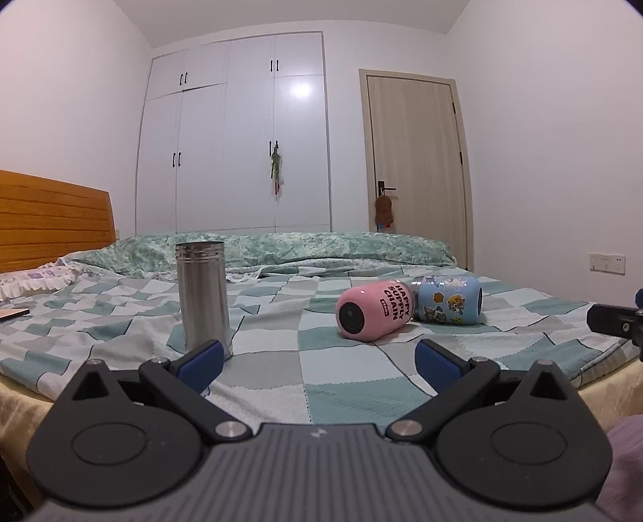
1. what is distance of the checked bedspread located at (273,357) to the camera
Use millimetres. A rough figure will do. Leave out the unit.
348
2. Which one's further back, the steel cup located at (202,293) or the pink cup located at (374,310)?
pink cup
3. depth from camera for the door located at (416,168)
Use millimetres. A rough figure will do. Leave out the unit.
2262
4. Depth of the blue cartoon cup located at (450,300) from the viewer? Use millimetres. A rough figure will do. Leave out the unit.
432
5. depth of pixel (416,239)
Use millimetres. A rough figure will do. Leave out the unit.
1265
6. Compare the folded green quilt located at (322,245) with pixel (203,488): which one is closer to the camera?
pixel (203,488)
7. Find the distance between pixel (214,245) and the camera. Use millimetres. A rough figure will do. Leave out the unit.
333
